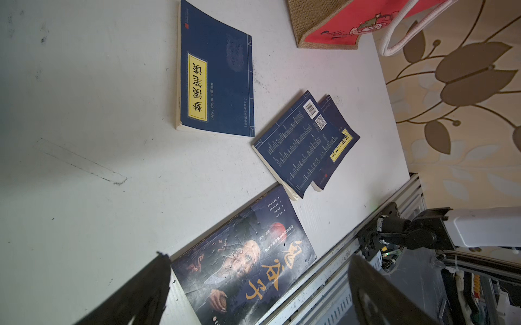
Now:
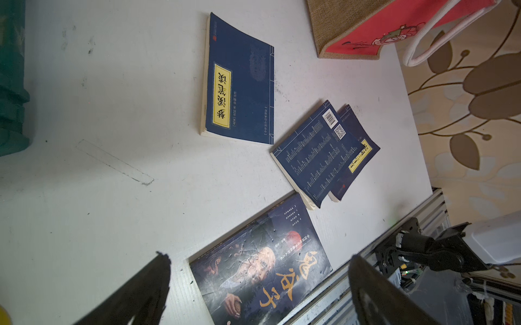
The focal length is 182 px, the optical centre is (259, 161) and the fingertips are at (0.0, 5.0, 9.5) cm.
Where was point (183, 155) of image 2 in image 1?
[158, 151]
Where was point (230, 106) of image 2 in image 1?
[207, 99]
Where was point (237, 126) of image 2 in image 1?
[215, 119]
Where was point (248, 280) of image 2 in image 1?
[233, 274]
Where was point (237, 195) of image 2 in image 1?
[219, 190]
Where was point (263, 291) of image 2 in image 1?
[249, 283]
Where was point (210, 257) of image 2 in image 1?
[192, 254]
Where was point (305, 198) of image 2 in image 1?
[289, 189]
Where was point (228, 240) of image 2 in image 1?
[211, 236]
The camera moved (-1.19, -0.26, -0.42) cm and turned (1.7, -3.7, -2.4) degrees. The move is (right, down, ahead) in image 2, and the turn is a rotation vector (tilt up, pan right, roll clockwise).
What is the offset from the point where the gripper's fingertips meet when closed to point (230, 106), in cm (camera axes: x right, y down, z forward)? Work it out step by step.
Match in image 1: (207, 99)
Lens distortion: small
Corrected for the turn = (207, 99) rotated by (-1.7, 3.7, 2.4) degrees = (222, 104)
Disparity in x = 222 - 230 = -8 px, too small to triangulate
Depth by eye ≈ 29.7 cm
Right of the camera ≈ -4.9 cm
Down from the camera ≈ -8.4 cm
From the fingertips = (right, down, depth) - fingertips = (-4.9, -8.4, 29.7) - (0.0, 5.0, 9.5) = (-4.9, -13.4, 20.2) cm
Is that point where the fingertips would close? no
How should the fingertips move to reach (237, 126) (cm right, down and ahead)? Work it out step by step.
Match in image 1: (215, 119)
Lens distortion: small
Corrected for the turn = (215, 119) rotated by (-1.7, 3.7, 2.4) degrees = (229, 124)
Disparity in x = 229 - 237 = -8 px, too small to triangulate
Depth by eye ≈ 29.9 cm
Right of the camera ≈ -3.7 cm
Down from the camera ≈ -5.4 cm
From the fingertips = (right, down, depth) - fingertips = (-3.7, -5.4, 29.9) - (0.0, 5.0, 9.5) = (-3.7, -10.4, 20.4) cm
Is that point where the fingertips would close? no
